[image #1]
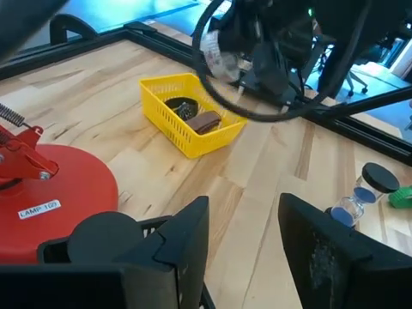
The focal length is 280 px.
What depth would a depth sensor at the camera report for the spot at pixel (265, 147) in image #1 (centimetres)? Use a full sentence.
Looking through the camera, the spot at pixel (265, 147) in image #1 is about 48.8 centimetres away.
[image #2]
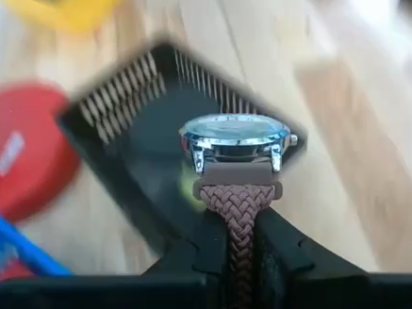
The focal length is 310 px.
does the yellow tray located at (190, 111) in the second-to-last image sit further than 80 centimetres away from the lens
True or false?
False.
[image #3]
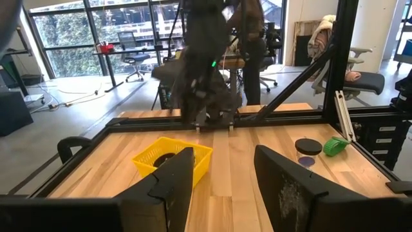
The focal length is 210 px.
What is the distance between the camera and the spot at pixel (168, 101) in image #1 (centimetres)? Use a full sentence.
The spot at pixel (168, 101) in image #1 has a depth from the camera of 47.6 centimetres.
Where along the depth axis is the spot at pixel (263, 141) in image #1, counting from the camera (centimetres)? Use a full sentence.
The distance from the camera to the spot at pixel (263, 141) in image #1 is 50.0 centimetres.
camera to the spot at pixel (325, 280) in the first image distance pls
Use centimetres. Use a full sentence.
Relative to the camera, the spot at pixel (325, 280) in the first image sits at a depth of 6.7 centimetres.
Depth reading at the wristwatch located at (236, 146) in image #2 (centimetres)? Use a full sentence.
The wristwatch located at (236, 146) in image #2 has a depth from the camera of 9.1 centimetres.
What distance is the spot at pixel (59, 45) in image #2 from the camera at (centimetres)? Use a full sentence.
Looking through the camera, the spot at pixel (59, 45) in image #2 is about 36.0 centimetres away.
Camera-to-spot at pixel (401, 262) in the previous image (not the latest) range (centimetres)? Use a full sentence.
The camera depth at the spot at pixel (401, 262) in the previous image (not the latest) is 19.0 centimetres.
